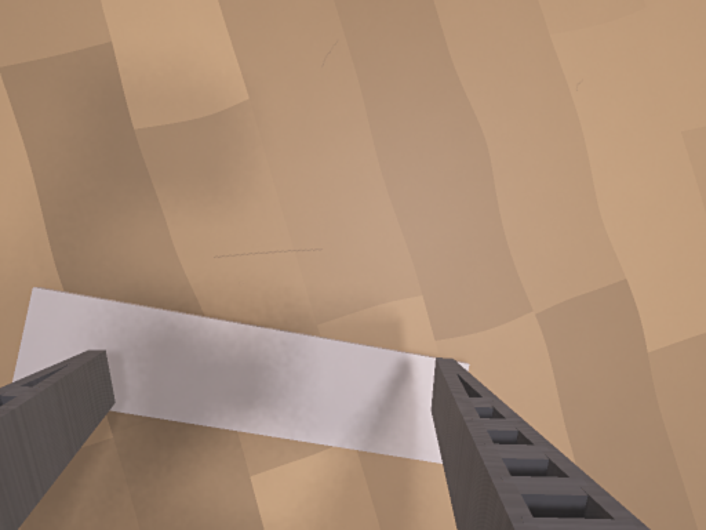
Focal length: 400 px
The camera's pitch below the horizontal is 86 deg.
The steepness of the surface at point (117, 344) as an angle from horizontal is 0 deg.
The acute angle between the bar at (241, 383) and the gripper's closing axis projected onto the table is 9 deg.
